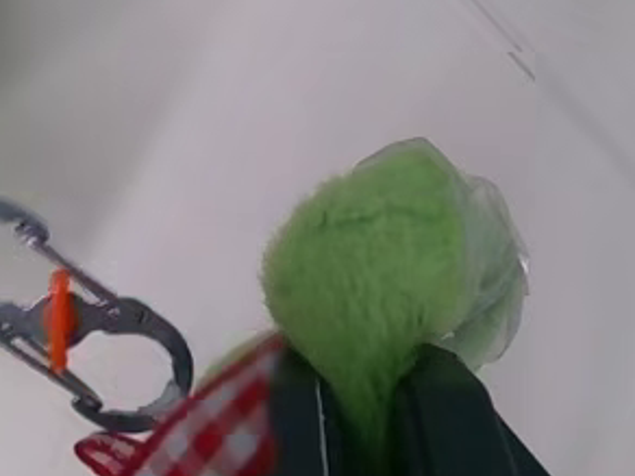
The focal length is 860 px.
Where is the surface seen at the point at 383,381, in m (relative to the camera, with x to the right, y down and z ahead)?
(0.006, 0.013, 0.079)

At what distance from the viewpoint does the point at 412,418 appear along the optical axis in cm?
7.3

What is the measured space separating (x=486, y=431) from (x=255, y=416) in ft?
0.06

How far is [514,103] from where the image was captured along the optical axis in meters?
0.35

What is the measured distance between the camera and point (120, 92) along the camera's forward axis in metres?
0.24

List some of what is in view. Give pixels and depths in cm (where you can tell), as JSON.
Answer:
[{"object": "green plush keychain", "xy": [388, 264], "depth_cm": 8.6}, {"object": "metal clip", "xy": [51, 329]}]

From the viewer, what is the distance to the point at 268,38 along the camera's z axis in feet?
0.94

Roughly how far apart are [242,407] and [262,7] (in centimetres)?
23.7

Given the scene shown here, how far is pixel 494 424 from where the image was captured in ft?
0.24

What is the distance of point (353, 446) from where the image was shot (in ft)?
0.25

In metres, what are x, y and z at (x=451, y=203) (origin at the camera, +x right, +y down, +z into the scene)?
(0.014, -0.003, 0.091)

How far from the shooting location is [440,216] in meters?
0.09

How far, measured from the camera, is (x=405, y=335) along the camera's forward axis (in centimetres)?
8.2
